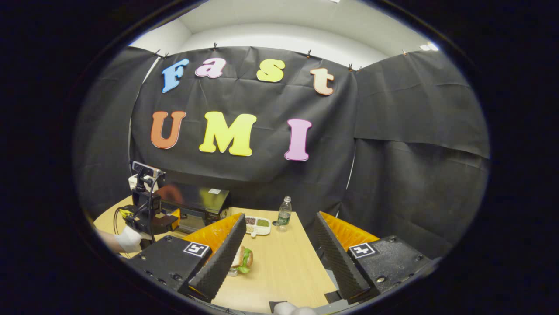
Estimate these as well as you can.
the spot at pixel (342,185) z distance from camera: 97.9 cm.
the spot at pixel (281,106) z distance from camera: 85.9 cm.
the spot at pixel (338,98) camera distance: 89.6 cm.
